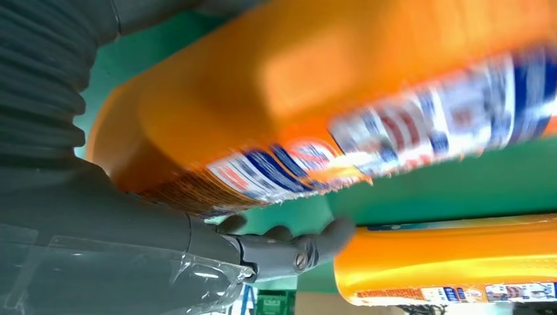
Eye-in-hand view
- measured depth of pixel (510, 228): 9.1 in
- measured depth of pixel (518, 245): 8.8 in
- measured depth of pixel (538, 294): 9.0 in
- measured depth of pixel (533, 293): 9.0 in
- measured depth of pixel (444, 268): 9.5 in
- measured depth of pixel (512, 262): 8.8 in
